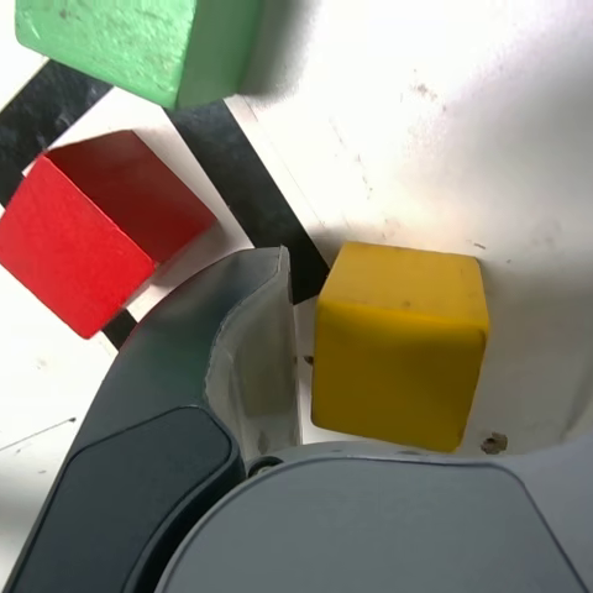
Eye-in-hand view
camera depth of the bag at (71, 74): Can't see any bag.
